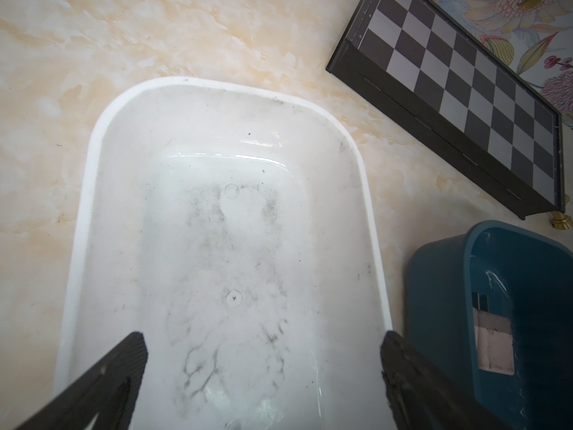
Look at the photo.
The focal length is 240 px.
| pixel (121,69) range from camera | 18.5 centimeters |
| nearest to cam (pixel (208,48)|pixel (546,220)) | pixel (208,48) |
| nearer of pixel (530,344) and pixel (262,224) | pixel (262,224) |
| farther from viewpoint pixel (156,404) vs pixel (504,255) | pixel (504,255) |
